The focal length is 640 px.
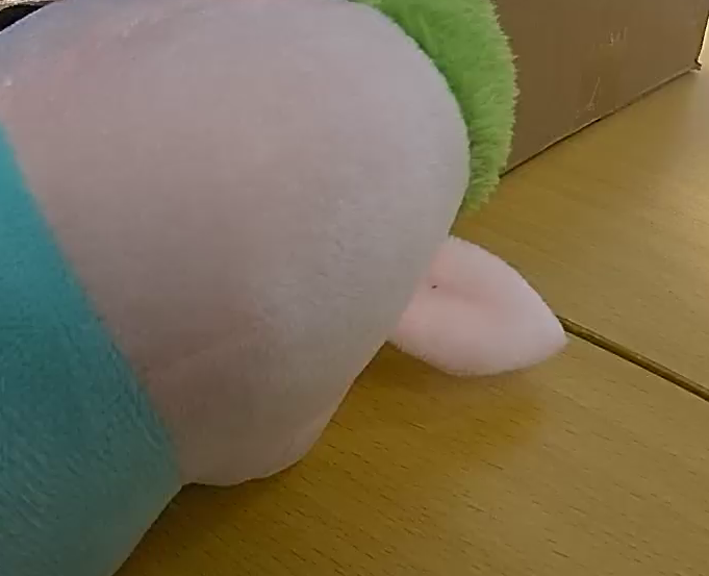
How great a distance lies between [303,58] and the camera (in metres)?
0.079

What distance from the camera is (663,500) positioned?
0.124m

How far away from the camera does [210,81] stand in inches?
2.89

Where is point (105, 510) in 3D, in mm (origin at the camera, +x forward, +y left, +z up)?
(75, 33, -27)

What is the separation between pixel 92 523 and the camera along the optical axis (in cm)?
7.4

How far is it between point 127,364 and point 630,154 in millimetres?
244

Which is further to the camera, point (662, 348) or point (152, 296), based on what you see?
point (662, 348)

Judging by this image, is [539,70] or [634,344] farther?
[539,70]

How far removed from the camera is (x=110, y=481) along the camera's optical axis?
0.243 feet

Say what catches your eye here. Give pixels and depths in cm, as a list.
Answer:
- teal-and-pale-pink plush toy [17,327]: 6.3 cm

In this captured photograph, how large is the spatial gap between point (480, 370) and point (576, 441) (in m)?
0.028

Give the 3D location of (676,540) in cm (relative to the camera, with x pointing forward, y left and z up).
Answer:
(11.6, -6.9, -5.0)

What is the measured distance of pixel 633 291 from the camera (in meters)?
0.182

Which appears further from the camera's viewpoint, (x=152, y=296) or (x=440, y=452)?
(x=440, y=452)

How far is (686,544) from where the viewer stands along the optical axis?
115 millimetres

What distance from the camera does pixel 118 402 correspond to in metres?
0.072

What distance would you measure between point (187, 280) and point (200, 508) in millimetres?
73
